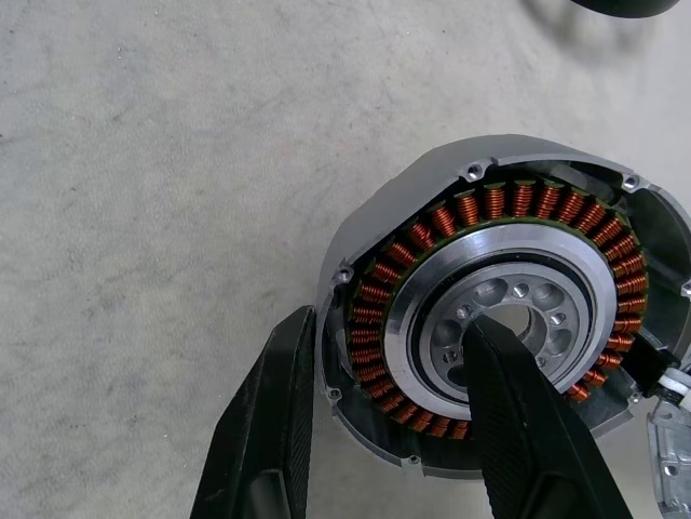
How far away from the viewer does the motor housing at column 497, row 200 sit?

About 8.2 centimeters

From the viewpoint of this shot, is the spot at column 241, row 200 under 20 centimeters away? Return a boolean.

True

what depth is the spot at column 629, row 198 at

About 9.2 centimeters

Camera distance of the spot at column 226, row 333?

About 12.0 centimeters

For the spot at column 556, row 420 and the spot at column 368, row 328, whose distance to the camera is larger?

The spot at column 368, row 328

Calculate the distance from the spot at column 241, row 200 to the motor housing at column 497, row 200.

About 7.4 centimeters

